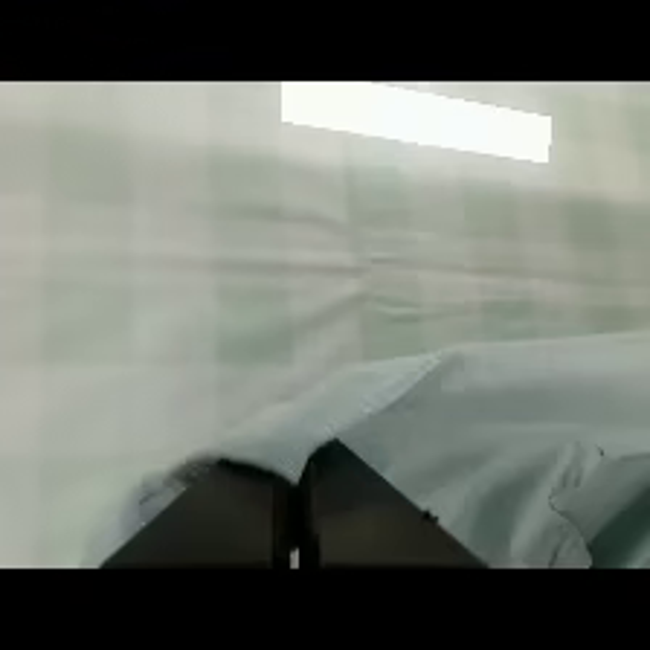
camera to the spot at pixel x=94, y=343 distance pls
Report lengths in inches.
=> roughly 11.6 in
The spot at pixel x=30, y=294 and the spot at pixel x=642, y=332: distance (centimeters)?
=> roughly 33.9 cm
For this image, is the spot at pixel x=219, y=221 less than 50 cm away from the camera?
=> yes
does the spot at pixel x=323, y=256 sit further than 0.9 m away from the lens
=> no
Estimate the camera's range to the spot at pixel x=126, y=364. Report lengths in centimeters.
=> roughly 29.7 cm
